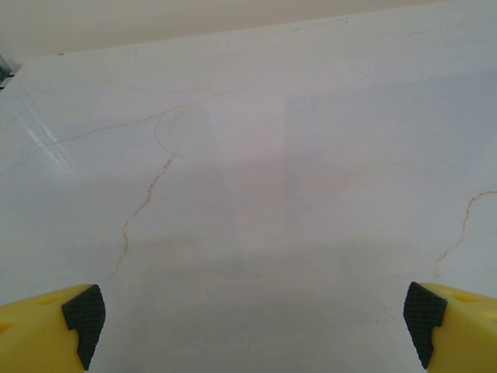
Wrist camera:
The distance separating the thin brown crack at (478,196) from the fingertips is 17.5 cm.
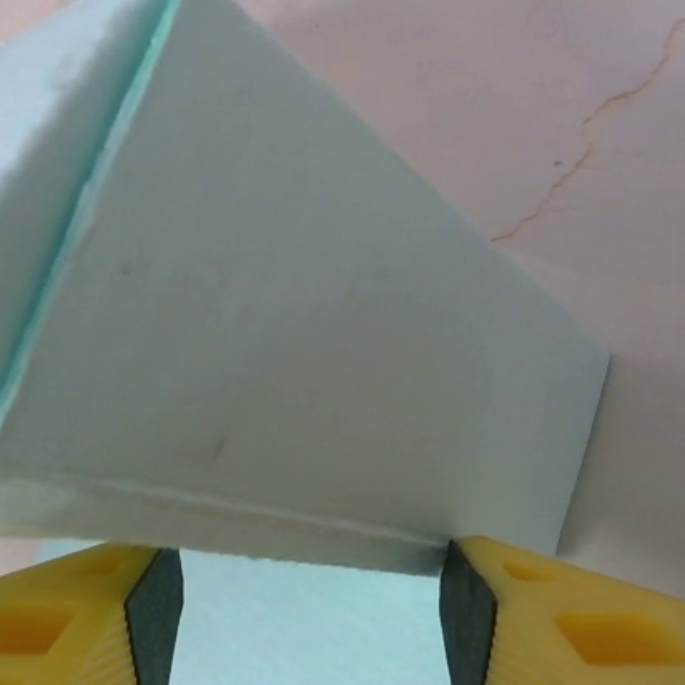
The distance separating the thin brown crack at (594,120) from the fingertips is 10.1 cm.
